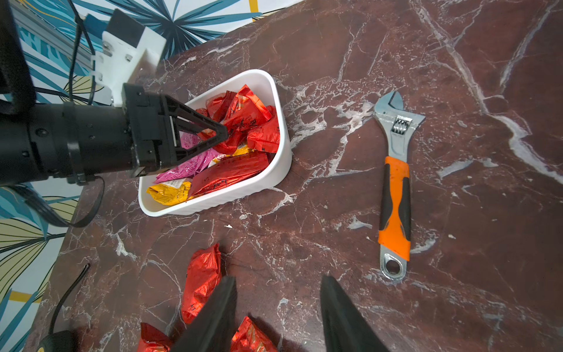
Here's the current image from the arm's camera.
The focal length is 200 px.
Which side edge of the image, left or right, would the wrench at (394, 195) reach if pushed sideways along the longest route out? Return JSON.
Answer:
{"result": "left"}
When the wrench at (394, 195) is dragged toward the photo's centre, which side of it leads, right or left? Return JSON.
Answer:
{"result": "left"}
